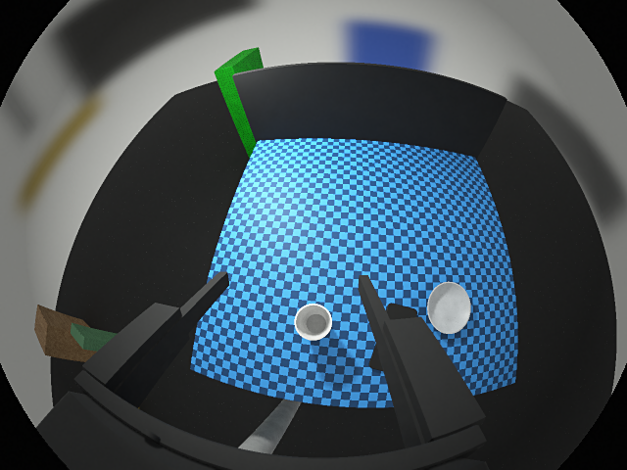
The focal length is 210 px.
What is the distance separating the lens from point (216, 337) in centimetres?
44.3

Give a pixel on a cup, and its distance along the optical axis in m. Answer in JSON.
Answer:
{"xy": [313, 321], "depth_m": 0.444}

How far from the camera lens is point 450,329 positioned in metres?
0.385

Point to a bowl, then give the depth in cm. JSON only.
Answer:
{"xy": [449, 307], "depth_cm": 41.7}

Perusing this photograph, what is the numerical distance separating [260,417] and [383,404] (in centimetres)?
114.1

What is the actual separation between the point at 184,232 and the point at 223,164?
831 millimetres

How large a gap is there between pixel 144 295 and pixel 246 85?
1889mm

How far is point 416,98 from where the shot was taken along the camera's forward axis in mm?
506

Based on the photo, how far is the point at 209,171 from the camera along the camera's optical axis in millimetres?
2003

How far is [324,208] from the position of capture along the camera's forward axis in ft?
1.910

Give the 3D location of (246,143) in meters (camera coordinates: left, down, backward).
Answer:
(0.559, -0.763, -1.581)

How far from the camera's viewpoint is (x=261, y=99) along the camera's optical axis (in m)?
0.590

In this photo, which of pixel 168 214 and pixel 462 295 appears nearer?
pixel 462 295

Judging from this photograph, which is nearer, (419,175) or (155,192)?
(419,175)

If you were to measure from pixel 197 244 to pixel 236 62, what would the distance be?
1.448m

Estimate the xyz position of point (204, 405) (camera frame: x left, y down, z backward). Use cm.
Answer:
(77.5, 121.3, -100.2)

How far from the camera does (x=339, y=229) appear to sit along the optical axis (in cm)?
54.7

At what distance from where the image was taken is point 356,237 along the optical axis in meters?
0.533

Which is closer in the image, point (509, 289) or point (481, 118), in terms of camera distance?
point (509, 289)
